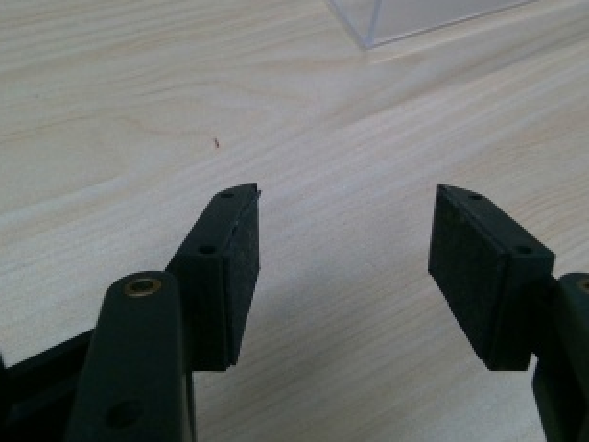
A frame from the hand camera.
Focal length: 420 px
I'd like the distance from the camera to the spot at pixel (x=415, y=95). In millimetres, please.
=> 167 millimetres
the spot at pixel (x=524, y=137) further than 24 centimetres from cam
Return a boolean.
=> False
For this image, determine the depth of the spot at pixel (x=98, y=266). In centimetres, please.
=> 13 centimetres
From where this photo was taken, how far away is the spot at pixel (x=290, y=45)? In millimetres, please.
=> 176 millimetres
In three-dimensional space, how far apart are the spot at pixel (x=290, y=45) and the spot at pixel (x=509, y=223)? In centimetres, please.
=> 13 centimetres
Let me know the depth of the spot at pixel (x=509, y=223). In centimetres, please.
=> 8 centimetres
